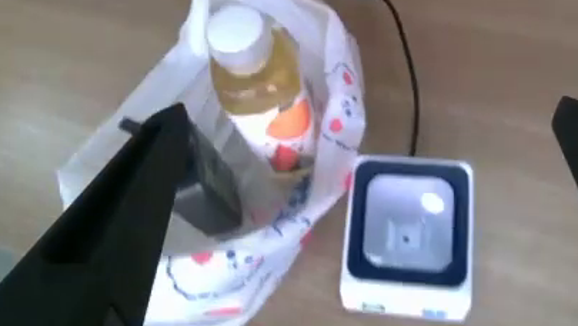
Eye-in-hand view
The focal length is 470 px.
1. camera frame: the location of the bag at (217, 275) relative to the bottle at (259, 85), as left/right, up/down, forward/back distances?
1.1 inches left, 4.9 inches down, 0.0 inches back.
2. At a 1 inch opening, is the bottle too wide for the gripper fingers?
Yes.
